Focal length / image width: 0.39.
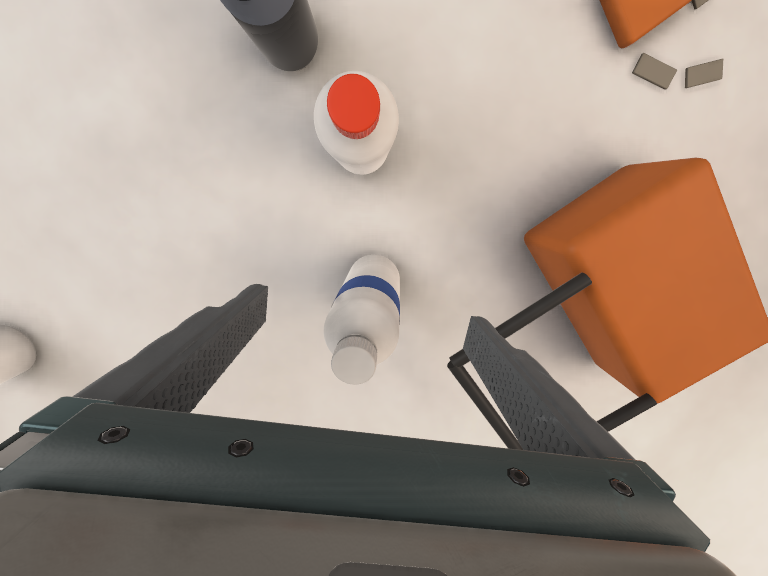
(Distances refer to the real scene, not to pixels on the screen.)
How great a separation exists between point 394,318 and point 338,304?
0.04 metres

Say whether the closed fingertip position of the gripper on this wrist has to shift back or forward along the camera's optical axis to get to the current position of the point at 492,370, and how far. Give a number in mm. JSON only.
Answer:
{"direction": "back", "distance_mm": 40}

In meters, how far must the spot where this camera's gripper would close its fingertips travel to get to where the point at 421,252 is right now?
0.17

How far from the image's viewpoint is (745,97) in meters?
0.32

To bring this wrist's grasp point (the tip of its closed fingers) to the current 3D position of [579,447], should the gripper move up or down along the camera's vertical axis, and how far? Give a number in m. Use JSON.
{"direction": "down", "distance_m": 0.030}

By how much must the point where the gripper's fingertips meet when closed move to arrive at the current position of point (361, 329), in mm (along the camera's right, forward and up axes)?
(-6, 9, -8)

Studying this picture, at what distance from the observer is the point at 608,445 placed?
10.2 centimetres

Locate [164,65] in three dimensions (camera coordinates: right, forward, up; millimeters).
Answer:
(-200, 294, 203)

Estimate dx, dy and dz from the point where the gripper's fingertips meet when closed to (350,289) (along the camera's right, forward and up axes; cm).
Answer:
(-1.7, 4.3, 1.8)

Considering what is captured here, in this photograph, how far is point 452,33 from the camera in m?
0.30

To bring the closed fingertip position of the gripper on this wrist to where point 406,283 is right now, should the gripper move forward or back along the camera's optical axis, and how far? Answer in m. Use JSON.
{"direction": "forward", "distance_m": 0.156}

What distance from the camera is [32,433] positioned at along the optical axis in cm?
7.2

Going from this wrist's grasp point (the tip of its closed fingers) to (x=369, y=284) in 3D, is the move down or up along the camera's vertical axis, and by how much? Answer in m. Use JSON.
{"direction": "up", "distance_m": 0.022}

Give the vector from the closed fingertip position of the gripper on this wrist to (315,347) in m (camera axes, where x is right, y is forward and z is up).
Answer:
(-0.072, 0.173, -0.051)

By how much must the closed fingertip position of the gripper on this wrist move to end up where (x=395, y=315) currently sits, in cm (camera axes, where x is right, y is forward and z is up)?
(1.8, 3.0, -0.1)

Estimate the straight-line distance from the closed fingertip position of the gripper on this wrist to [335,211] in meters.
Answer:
0.17

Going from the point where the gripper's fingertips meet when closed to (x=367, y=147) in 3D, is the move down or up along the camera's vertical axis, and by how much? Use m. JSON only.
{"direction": "up", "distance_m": 0.106}

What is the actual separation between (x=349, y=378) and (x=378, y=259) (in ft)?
0.50

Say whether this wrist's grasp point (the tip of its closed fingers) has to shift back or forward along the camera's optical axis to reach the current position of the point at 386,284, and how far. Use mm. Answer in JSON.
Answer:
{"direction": "forward", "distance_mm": 63}
